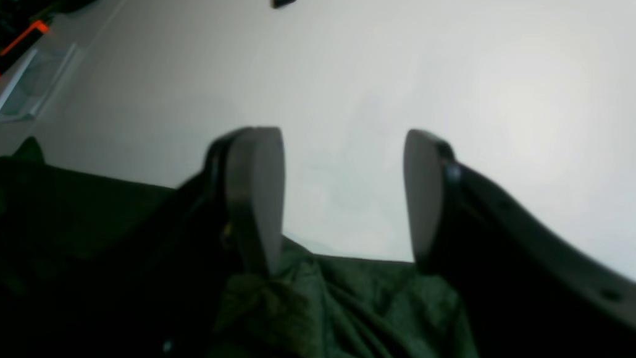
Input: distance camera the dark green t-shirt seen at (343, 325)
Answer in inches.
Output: Somewhere near 7.7 inches.
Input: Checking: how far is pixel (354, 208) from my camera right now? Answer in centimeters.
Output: The camera is 24.2 centimeters from pixel (354, 208).
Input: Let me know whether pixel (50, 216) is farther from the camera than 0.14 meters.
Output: Yes.
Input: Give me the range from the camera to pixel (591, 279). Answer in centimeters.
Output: Somewhere near 5.2 centimeters.
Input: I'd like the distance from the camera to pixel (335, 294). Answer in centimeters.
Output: Depth: 21.2 centimeters.
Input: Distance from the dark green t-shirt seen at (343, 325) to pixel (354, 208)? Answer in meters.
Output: Just about 0.079 meters.
